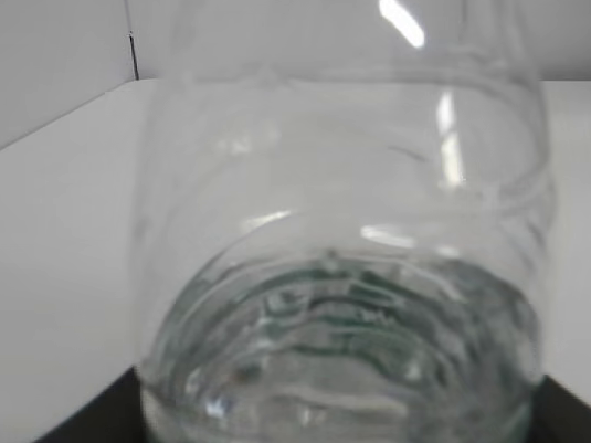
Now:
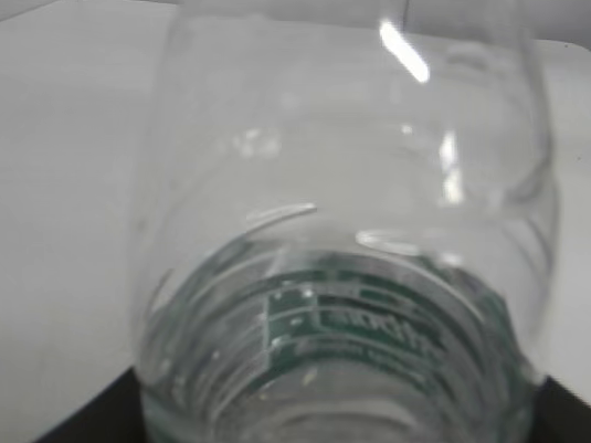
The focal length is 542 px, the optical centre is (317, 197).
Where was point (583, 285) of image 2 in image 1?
out of view
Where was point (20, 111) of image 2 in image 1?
[133, 197]
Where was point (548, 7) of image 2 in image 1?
out of view
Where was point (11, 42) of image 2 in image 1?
[94, 129]
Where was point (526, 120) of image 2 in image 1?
out of view
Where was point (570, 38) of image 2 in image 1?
out of view
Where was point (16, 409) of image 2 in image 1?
out of view
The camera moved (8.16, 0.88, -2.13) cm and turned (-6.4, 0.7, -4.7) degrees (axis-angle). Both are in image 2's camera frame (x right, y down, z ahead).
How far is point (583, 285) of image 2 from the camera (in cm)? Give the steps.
In image 1: out of view, so can't triangulate
Depth by eye ≈ 25.8 cm
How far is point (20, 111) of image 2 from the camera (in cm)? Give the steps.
In image 1: (133, 197)
Lens distortion: small
Corrected for the turn = (133, 197) rotated by (6.4, -0.7, 4.7) degrees = (127, 121)
Shift in x = 127 - 20 = 107 px
Pixels from centre = 127 - 317 = -190 px
Depth = (focal length · move right - pixels from centre · move ahead) / shift = (542 · 8.16 - (-190) · (-2.13)) / 107 = (4422.72 - 404.7) / 107 = 4018.02 / 107 = 37.6 cm
